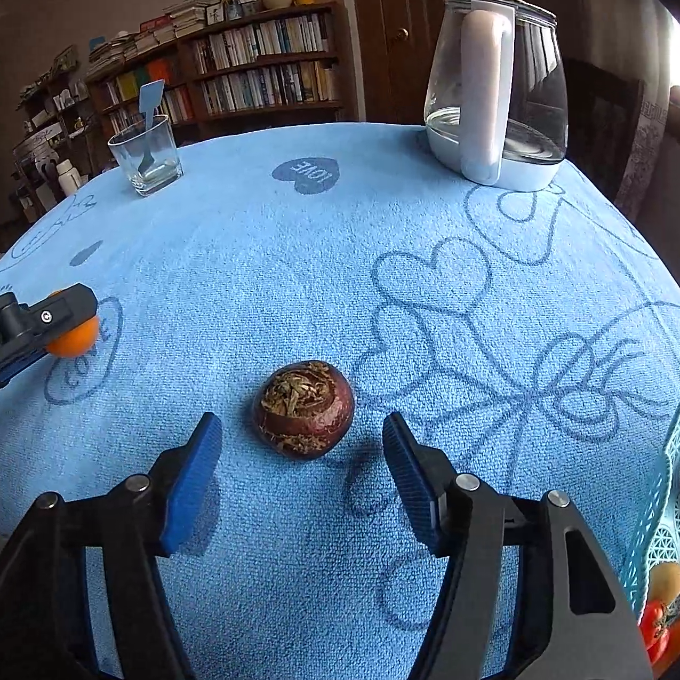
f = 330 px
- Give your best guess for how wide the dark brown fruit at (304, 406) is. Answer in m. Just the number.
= 0.036
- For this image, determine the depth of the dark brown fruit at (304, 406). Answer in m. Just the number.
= 0.118
